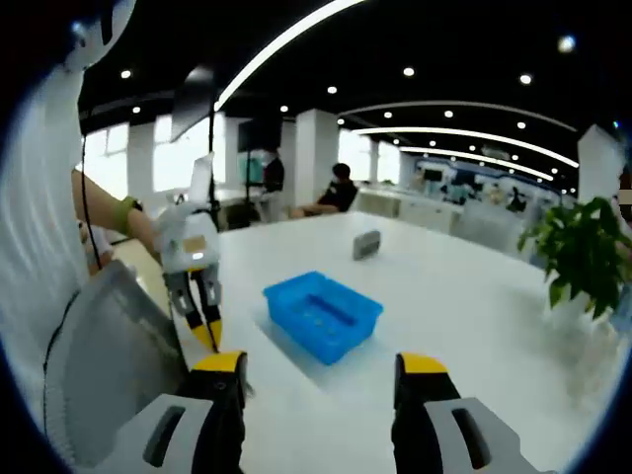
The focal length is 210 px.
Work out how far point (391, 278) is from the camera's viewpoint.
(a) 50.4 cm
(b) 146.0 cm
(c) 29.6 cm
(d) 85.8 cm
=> (a)
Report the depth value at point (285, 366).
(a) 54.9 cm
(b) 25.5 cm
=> (b)
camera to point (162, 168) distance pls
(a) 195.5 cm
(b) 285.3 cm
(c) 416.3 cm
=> (b)
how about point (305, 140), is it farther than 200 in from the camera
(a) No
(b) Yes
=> (a)
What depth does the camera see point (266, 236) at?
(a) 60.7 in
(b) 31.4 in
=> (b)
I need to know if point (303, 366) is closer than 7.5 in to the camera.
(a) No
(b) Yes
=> (a)
